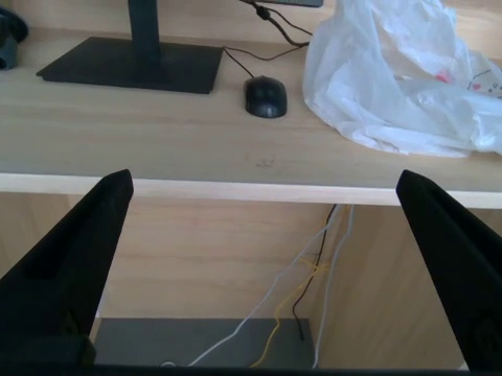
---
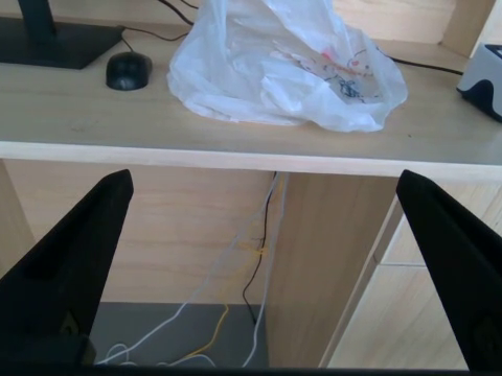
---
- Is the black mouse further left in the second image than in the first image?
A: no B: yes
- B
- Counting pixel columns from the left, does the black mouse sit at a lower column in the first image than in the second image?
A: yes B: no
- B
